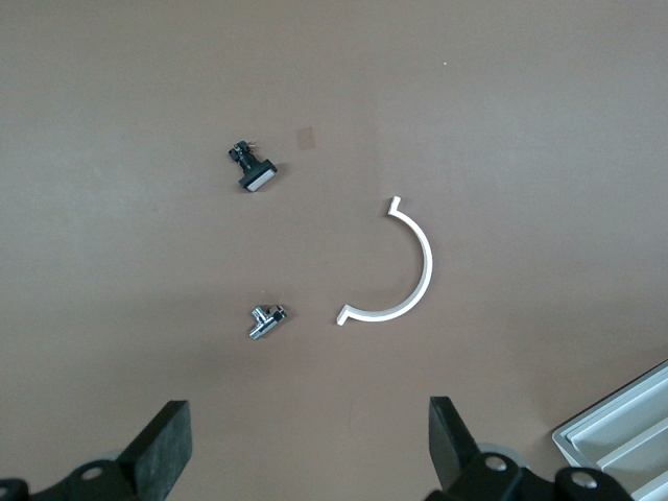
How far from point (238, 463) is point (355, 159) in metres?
0.483

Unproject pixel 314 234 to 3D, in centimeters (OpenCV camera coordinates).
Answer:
(-3.2, -2.9, 57.0)

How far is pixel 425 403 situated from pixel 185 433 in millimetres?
509

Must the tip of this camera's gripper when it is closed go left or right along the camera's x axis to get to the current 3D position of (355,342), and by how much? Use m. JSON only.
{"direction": "right", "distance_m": 0.036}

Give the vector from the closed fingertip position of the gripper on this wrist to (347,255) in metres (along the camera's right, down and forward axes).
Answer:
(0.024, -0.062, 0.409)

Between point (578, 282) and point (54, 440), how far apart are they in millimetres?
808

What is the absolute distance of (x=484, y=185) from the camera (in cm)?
56.2

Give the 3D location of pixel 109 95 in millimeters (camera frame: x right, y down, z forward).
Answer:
(-314, -220, 552)

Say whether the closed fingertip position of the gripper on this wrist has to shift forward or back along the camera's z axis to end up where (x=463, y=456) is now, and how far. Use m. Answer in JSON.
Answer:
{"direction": "back", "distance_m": 0.051}

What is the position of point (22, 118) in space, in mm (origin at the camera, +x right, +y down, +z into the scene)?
(-436, -189, 556)

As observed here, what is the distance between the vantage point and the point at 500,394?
59.3 cm

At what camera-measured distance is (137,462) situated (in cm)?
11.3

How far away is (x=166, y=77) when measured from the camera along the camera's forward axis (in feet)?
1.802

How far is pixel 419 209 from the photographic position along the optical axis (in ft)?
1.856

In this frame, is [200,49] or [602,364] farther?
[602,364]

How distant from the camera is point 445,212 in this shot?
56.6 centimetres

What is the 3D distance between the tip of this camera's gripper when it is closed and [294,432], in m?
0.484

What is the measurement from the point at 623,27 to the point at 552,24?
0.094 meters

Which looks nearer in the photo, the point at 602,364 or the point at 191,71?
the point at 191,71

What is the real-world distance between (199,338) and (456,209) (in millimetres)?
412

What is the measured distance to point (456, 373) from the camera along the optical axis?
1.936 ft

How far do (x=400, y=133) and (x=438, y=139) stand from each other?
2.13 inches

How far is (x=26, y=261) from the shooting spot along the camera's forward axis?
0.576 metres

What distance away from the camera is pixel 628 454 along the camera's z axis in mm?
505
